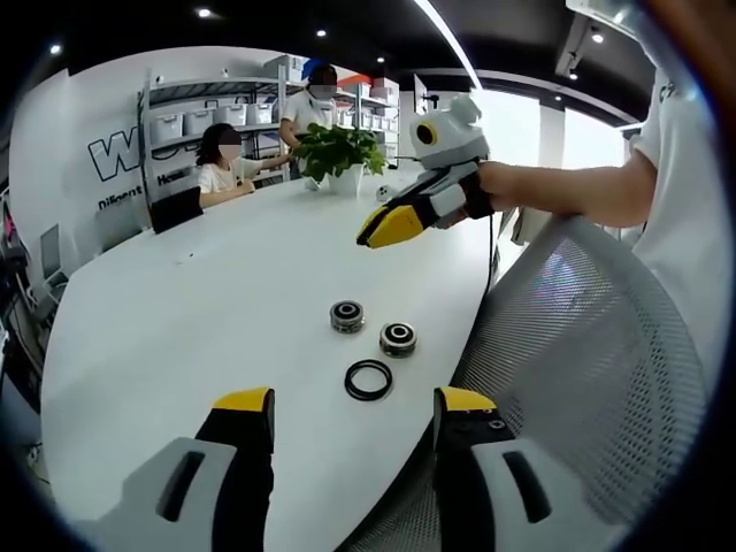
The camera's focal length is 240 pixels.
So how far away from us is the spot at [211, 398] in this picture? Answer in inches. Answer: 7.6 in
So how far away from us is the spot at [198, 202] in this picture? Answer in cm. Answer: 78.4 cm
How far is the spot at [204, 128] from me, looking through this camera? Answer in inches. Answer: 59.2 in
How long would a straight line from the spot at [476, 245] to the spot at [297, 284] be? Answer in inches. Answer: 15.9 in
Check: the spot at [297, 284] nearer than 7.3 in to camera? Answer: No
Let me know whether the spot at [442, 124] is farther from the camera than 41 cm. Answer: No
